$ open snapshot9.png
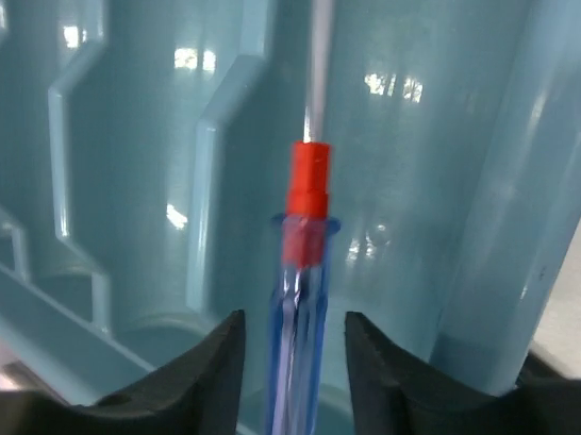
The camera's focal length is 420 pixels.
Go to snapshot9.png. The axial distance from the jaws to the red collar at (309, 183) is 3.3 centimeters.
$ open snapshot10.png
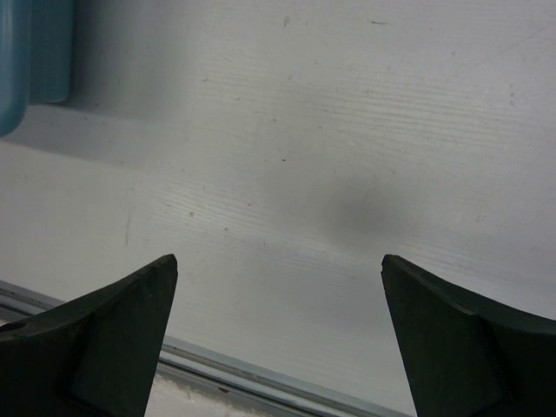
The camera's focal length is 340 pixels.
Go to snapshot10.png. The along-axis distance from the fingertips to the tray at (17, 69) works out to 10.4 centimeters.
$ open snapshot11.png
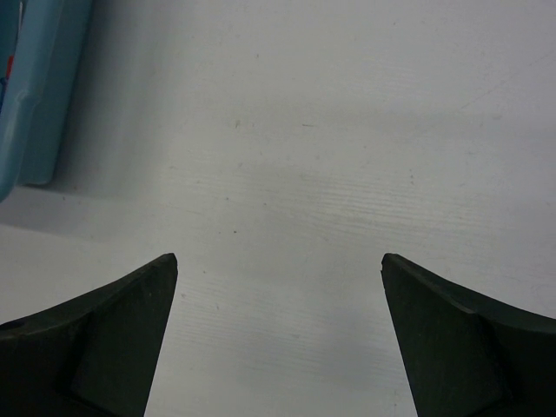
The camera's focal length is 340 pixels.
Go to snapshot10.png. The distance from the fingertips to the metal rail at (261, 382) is 18.1 centimeters.
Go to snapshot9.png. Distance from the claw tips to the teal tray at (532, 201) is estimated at 8.4 centimeters.
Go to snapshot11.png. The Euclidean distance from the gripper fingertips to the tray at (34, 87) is 22.1 centimeters.
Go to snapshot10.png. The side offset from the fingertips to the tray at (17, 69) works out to 14.5 centimeters to the left.
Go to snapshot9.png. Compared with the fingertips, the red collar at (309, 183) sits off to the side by 0.6 centimeters to the right.
